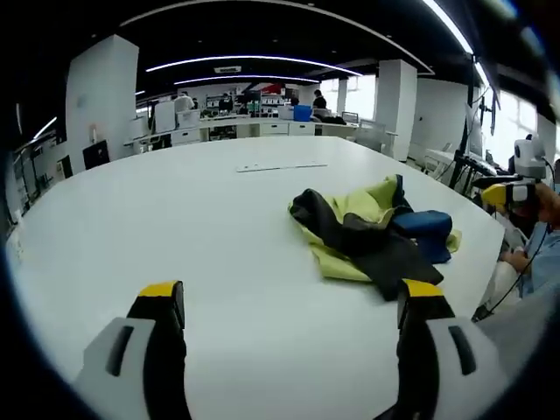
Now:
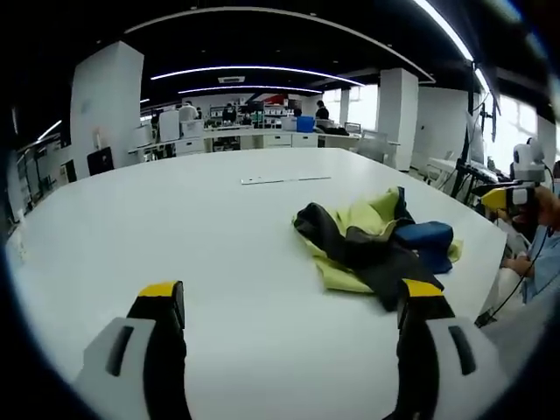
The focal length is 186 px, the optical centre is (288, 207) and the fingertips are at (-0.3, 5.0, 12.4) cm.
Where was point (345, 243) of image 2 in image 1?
[343, 230]
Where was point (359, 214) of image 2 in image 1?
[356, 201]
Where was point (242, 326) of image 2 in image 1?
[239, 319]
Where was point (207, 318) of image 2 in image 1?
[205, 313]
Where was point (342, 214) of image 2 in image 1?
[339, 201]
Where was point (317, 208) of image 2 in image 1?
[313, 194]
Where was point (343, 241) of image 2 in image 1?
[340, 227]
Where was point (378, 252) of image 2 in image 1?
[376, 239]
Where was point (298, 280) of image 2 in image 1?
[295, 270]
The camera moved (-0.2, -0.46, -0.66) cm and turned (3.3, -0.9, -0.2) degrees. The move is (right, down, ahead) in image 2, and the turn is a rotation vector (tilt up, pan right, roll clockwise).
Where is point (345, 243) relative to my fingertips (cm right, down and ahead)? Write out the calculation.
Match in image 1: (343, 230)
Lens distortion: small
Corrected for the turn = (343, 230) rotated by (-3.3, 0.9, 0.2) degrees = (347, 241)
Parallax in x = 347 - 345 = 2 px, too small to triangulate
Estimated depth ≈ 24.4 cm
Right of the camera ≈ 7.9 cm
Down from the camera ≈ 5.0 cm
Offset = (right, down, depth) - fingertips = (7.9, 5.0, 24.4) - (-0.3, 5.0, 12.4) = (8.2, 0.0, 12.0) cm
Between the fingers? no
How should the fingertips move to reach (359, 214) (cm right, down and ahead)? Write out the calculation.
Match in image 1: (356, 201)
Lens distortion: small
Corrected for the turn = (356, 201) rotated by (-3.3, 0.9, 0.2) degrees = (359, 212)
Parallax in y = 212 - 214 = -2 px, too small to triangulate
Estimated depth ≈ 31.9 cm
Right of the camera ≈ 12.8 cm
Down from the camera ≈ 1.4 cm
Offset = (right, down, depth) - fingertips = (12.8, 1.4, 31.9) - (-0.3, 5.0, 12.4) = (13.1, -3.6, 19.5) cm
Between the fingers? no
